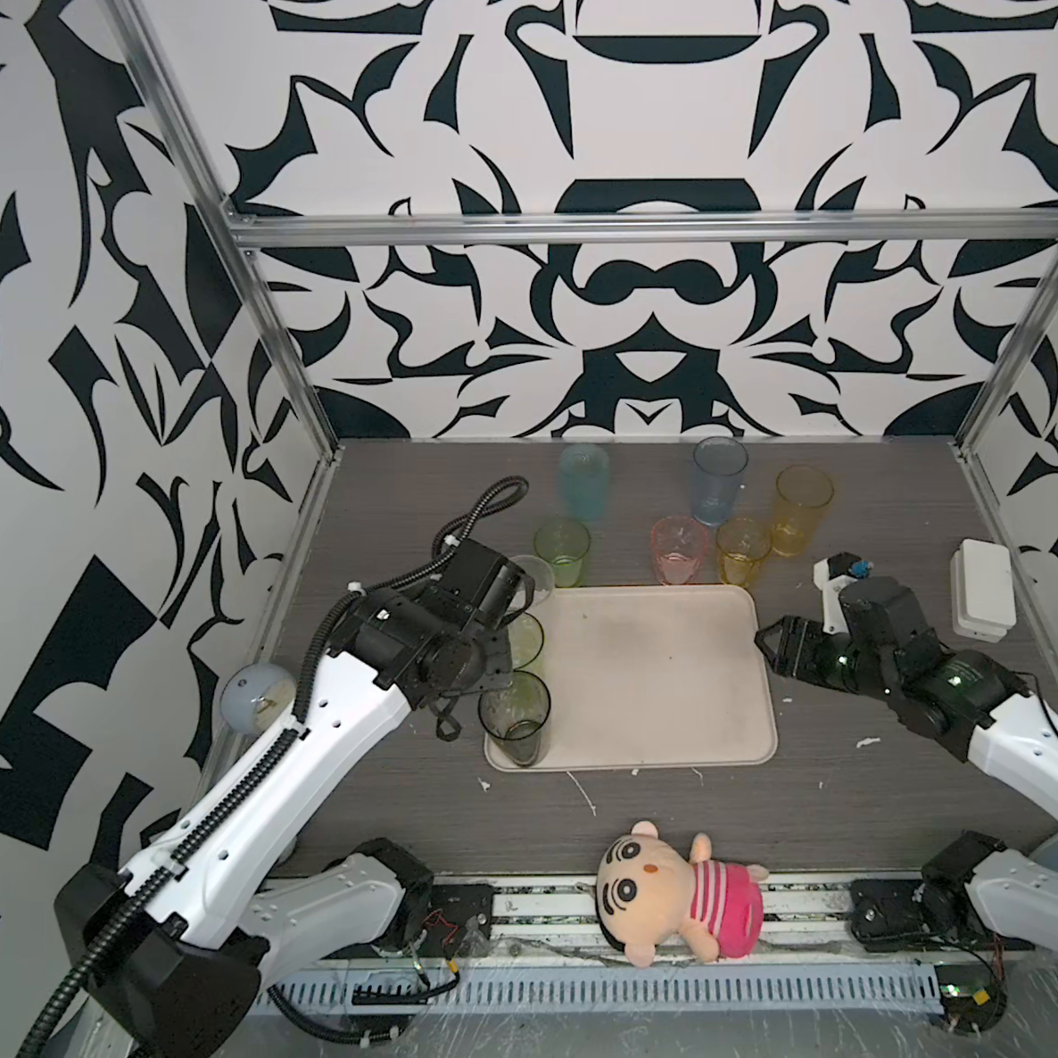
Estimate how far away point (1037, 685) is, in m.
0.558
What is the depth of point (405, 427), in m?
1.269
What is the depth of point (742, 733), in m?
0.892
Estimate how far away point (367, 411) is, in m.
1.245
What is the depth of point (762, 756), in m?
0.862
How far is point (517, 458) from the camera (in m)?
1.268
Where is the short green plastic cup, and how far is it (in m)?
(564, 544), 1.046 m
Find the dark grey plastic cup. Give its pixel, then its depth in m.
(516, 717), 0.875 m
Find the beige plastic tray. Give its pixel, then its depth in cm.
(640, 679), 94.8 cm
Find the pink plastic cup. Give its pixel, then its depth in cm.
(679, 544), 98.7 cm
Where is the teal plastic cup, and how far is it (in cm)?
(583, 466), 110.1 cm
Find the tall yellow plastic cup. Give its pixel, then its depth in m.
(803, 491), 0.989 m
